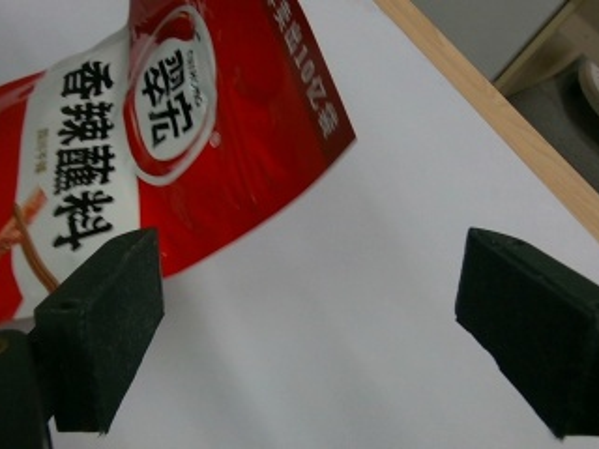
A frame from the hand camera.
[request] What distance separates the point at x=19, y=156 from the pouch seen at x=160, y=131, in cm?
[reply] 7.9
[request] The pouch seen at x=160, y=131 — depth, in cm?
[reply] 16.4
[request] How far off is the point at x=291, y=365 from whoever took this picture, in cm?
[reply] 22.5
